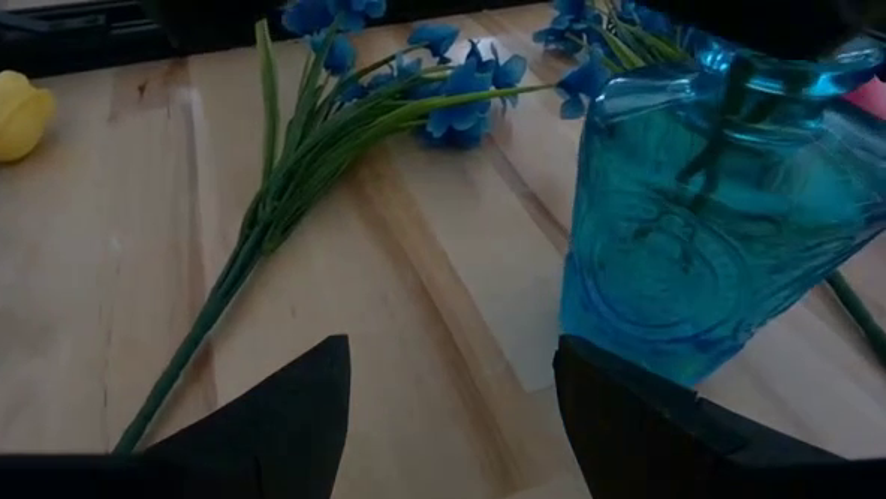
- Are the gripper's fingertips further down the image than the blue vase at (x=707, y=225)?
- Yes.
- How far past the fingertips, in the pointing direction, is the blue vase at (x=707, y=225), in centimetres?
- It's 1.0 cm.
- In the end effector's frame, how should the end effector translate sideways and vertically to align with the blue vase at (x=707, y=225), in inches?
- The gripper should go 2.2 in right and 1.1 in up.
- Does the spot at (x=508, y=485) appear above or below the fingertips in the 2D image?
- The spot at (x=508, y=485) appears below the fingertips in the 2D image.
